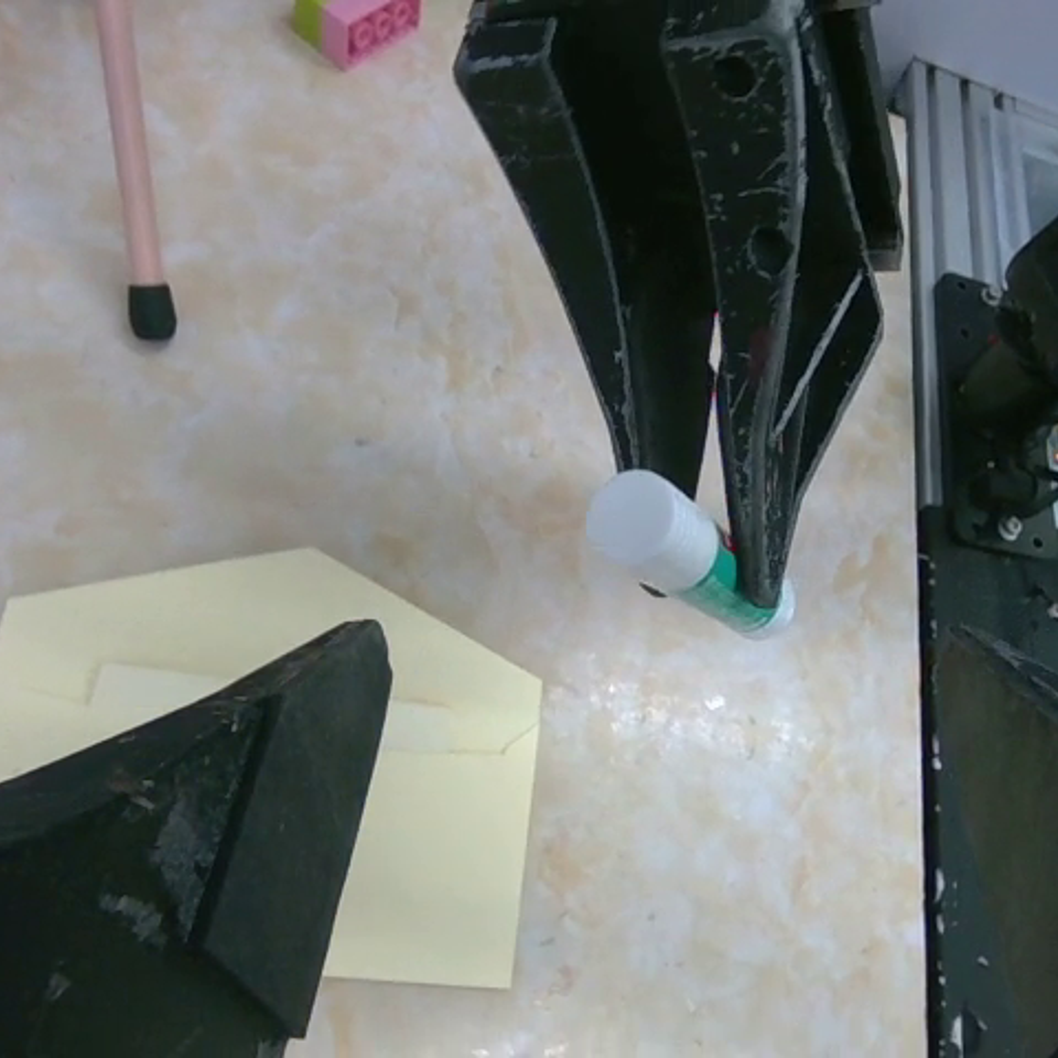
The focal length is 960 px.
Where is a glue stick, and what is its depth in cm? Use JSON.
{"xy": [655, 534], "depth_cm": 18.1}
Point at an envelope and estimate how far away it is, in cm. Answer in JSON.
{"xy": [111, 651], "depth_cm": 38.3}
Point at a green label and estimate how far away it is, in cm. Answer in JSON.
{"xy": [713, 596], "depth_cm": 20.9}
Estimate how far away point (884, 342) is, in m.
0.598
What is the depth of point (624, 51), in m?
0.178
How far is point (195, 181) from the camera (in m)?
0.489
